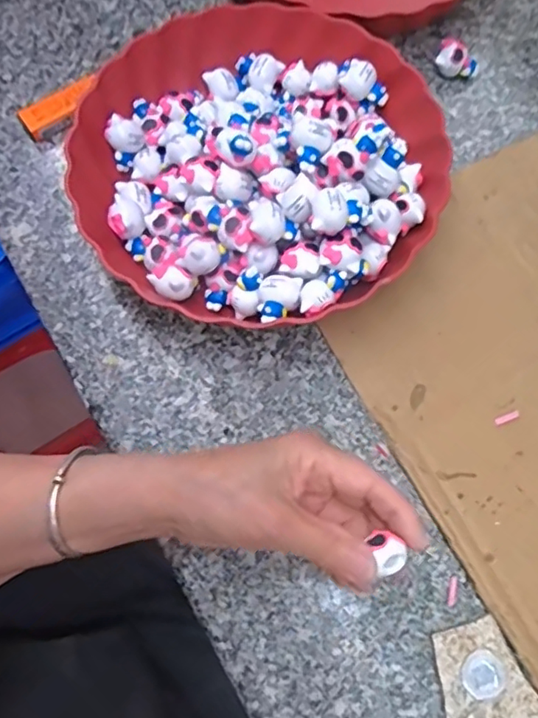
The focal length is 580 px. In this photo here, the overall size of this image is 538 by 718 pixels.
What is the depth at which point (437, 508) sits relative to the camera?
0.349 m

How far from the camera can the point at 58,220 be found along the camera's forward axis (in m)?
0.426

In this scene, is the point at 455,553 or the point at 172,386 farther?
the point at 172,386

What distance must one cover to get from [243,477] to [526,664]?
0.675ft

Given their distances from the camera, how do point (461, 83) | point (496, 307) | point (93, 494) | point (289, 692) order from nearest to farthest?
point (93, 494), point (289, 692), point (496, 307), point (461, 83)

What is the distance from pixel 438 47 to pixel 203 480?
1.302 feet

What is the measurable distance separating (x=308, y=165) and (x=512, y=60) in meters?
0.245

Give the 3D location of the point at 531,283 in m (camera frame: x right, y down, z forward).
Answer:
(0.187, -0.053, 0.402)

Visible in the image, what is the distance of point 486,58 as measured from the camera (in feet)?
1.557

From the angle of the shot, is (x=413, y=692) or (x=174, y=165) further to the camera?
(x=174, y=165)

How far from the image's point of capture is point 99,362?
1.281ft

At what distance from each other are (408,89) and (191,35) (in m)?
0.159

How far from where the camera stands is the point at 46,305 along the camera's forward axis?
0.403m

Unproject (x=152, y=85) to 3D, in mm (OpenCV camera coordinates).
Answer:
(-82, -195, 429)

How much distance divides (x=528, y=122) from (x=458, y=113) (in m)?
0.056

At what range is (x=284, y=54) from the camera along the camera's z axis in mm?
436

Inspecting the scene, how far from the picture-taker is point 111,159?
0.414 m

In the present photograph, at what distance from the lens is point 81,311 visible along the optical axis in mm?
403

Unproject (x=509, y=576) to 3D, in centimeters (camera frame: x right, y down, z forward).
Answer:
(14.6, 13.2, 33.5)

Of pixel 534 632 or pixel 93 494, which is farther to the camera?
pixel 534 632

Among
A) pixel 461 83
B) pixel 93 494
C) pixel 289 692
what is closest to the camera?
pixel 93 494

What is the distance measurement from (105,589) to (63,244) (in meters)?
0.252

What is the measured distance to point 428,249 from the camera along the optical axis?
41.0 centimetres
